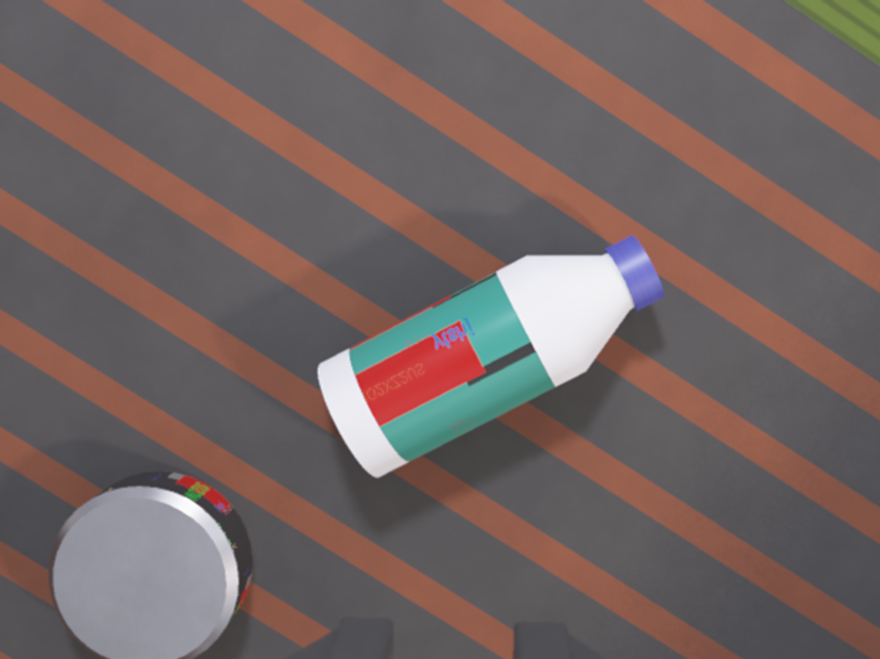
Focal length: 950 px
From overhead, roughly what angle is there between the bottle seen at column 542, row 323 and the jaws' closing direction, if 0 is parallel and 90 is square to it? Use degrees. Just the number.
29
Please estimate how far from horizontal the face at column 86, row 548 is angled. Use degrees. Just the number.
0
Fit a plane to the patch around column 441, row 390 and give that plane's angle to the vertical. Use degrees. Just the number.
83
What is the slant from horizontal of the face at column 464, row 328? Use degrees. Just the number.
32
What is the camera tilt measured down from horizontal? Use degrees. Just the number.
83
